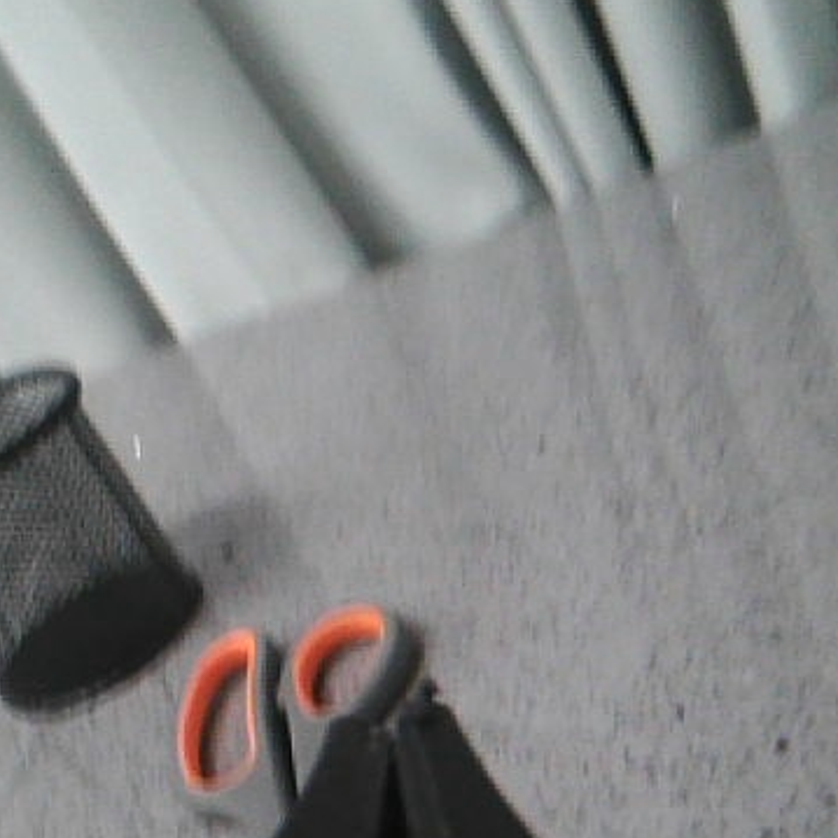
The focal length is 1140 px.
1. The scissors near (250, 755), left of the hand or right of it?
Left, judging by the image.
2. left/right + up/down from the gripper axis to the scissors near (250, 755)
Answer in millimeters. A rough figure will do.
The gripper should go 39 mm left and 113 mm down.
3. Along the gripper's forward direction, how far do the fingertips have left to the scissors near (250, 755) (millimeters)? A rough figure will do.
Close to 176 mm.
